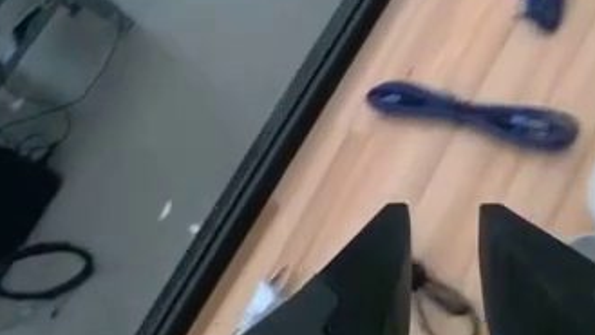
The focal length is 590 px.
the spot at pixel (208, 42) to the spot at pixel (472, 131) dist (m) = 2.01
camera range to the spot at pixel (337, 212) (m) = 0.45
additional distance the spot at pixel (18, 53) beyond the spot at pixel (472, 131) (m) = 2.43
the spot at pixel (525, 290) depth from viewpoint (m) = 0.08
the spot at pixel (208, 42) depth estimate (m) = 2.31
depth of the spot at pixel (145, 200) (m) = 2.11
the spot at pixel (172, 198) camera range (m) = 2.03
